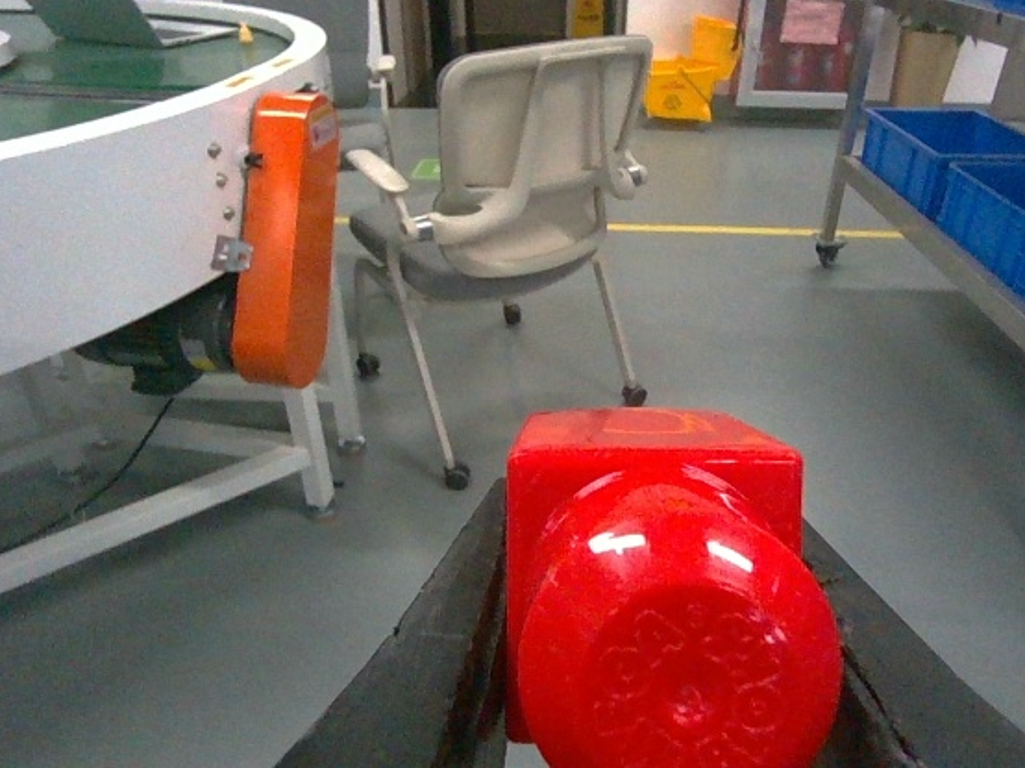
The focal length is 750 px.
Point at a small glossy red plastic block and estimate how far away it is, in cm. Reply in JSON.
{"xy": [674, 628], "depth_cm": 6.1}
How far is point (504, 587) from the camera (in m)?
0.075
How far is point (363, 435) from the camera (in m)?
1.710
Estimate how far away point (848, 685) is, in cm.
6.7
